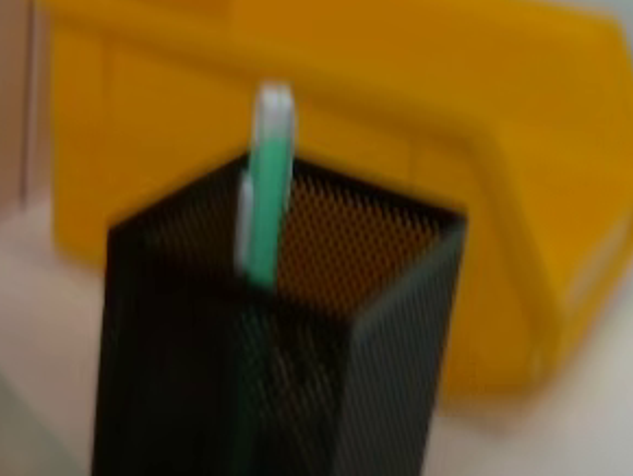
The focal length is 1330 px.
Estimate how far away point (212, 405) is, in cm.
33.9
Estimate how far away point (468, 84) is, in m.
0.563
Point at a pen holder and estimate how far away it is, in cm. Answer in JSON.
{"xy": [263, 418], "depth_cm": 33.5}
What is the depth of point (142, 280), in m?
0.335
